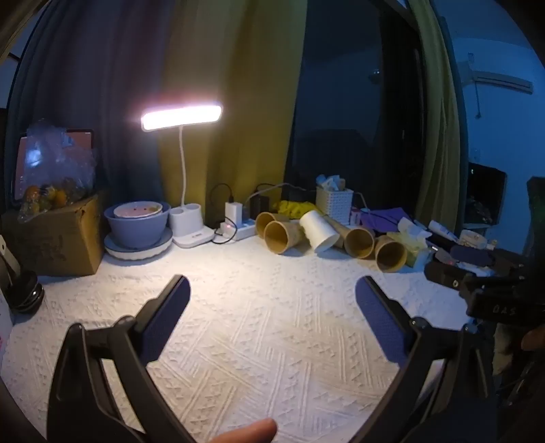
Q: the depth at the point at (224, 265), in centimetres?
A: about 41 centimetres
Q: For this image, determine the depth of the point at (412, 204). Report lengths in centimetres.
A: about 103 centimetres
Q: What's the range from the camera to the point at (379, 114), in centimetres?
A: about 105 centimetres
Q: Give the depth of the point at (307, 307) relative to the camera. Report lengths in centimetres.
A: about 30 centimetres
